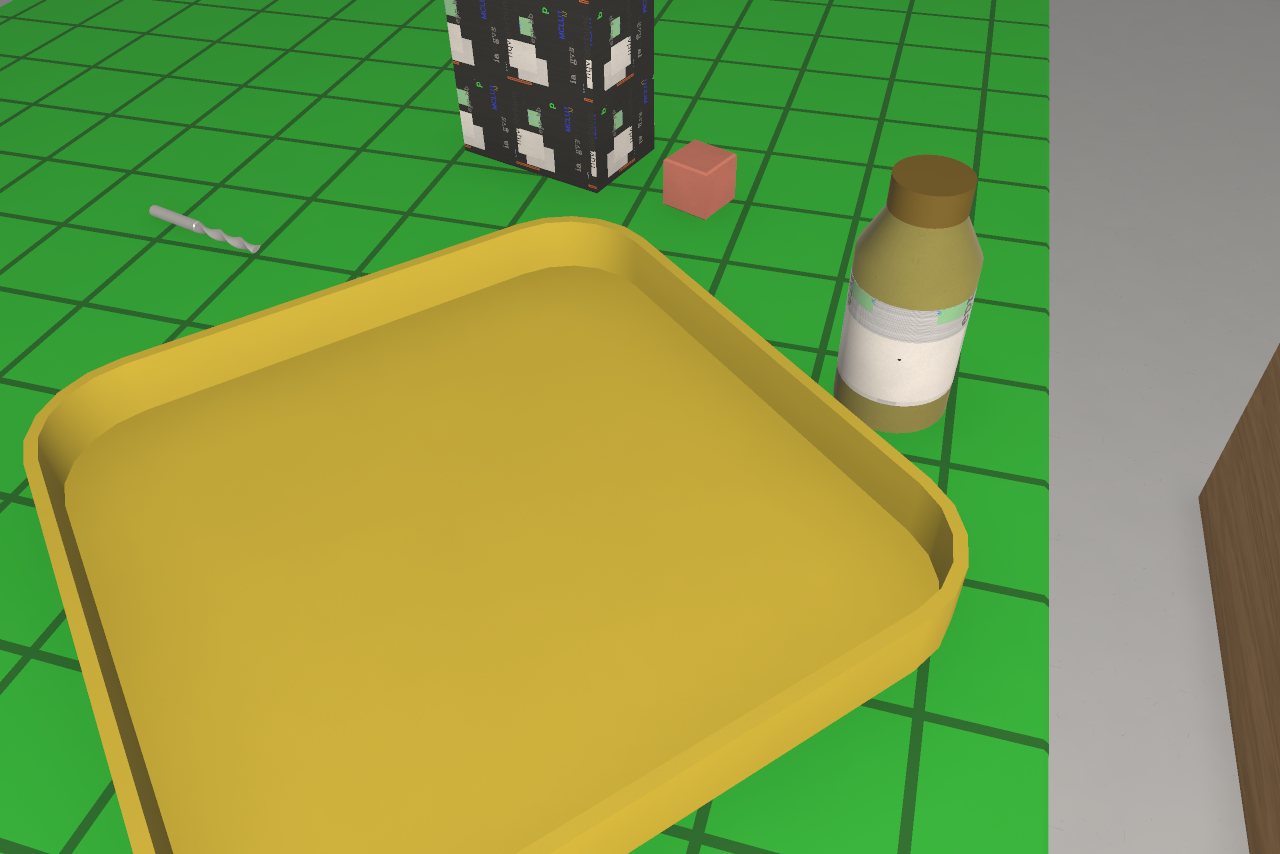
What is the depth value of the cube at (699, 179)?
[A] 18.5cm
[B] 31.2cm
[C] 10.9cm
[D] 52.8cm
[D] 52.8cm
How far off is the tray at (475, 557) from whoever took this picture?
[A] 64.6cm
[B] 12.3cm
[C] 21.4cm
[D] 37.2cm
[D] 37.2cm
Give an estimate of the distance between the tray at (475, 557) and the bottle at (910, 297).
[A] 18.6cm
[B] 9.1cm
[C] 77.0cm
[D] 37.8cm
[A] 18.6cm
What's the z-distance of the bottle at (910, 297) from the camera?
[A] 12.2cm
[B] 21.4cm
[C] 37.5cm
[C] 37.5cm
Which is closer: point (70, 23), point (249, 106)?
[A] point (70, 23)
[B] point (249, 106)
[B] point (249, 106)
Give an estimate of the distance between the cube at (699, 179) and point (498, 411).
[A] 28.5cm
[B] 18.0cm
[B] 18.0cm
